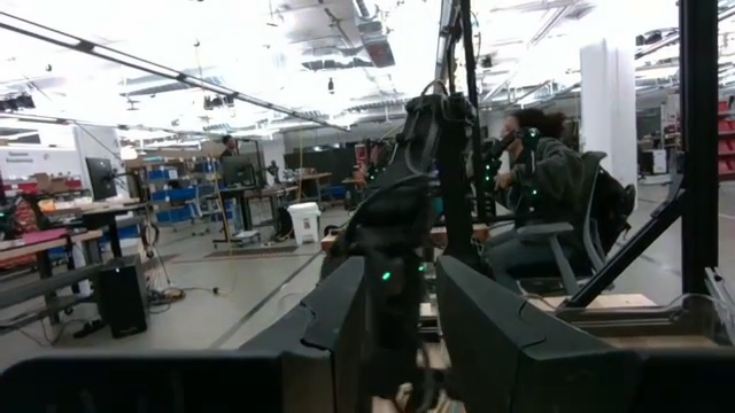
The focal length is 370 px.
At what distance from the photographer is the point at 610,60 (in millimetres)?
4639

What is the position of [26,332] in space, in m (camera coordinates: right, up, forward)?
(-3.049, -1.092, 3.271)

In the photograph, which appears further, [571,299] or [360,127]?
[360,127]

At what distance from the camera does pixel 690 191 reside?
0.57 m

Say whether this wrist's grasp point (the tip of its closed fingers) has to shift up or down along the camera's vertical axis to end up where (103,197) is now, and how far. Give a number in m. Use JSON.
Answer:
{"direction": "up", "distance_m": 0.137}

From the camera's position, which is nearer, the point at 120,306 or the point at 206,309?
the point at 120,306

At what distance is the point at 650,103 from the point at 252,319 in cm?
600.2

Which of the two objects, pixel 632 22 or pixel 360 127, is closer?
pixel 632 22

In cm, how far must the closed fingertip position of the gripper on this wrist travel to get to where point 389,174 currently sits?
32.4

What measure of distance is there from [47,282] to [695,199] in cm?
421.0

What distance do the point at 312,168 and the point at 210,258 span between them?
81.04 inches

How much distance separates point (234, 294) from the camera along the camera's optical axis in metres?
3.83

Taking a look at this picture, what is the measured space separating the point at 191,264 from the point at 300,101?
2.91 meters

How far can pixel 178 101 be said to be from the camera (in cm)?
558.0

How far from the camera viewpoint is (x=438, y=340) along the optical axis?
67.8 centimetres

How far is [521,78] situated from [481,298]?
239.03 inches

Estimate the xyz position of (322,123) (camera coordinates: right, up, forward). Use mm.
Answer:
(-757, 1364, 5888)

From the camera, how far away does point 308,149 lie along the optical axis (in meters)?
5.98

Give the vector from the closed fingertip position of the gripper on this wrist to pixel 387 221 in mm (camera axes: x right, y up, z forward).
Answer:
(8, 6, 273)

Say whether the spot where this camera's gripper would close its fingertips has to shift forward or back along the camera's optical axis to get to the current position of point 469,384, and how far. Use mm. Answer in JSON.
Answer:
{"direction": "back", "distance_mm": 28}

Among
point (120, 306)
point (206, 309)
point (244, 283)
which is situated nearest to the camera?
point (120, 306)

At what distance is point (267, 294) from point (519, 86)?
451.8cm

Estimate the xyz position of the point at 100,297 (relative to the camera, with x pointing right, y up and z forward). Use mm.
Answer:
(-2234, -733, 3048)

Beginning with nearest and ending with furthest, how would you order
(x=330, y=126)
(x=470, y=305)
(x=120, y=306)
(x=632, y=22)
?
(x=470, y=305)
(x=120, y=306)
(x=632, y=22)
(x=330, y=126)

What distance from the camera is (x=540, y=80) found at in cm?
536.8

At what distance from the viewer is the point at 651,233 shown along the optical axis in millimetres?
599

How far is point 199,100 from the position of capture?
5.65 m
